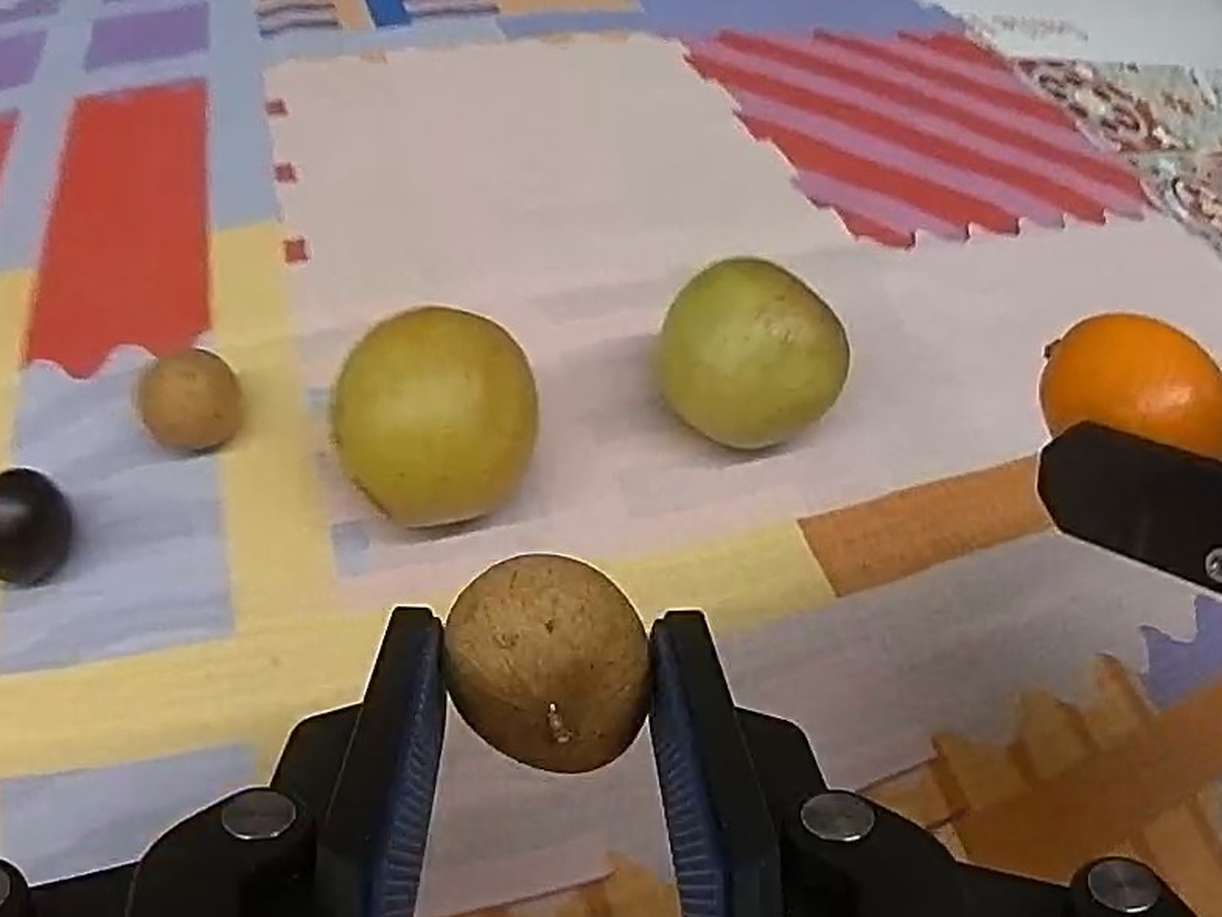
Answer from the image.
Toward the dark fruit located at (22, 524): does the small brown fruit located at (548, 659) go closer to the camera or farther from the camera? farther
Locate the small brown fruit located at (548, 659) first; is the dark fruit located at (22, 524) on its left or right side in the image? left
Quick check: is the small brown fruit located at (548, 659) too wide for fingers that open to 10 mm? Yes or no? yes
